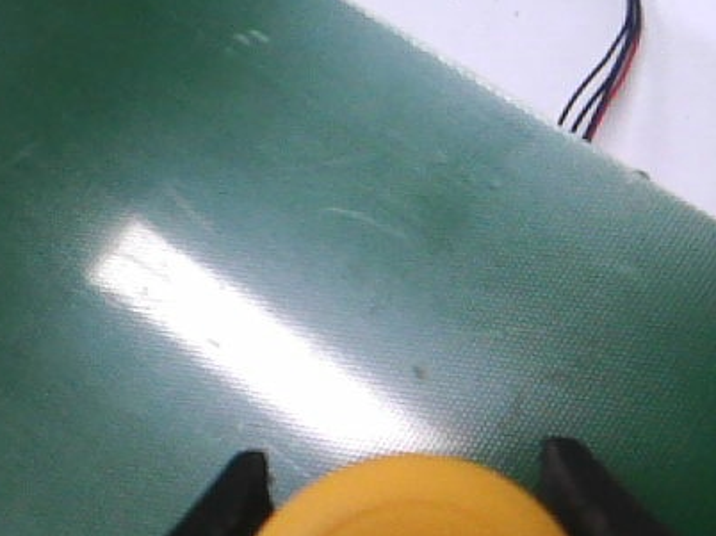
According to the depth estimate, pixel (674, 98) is 247 millimetres from the camera.
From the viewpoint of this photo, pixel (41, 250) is 176 millimetres away.
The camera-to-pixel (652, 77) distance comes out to 249 millimetres.
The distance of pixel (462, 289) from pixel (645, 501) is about 50 millimetres.
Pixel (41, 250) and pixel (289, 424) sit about 60 millimetres from each other.
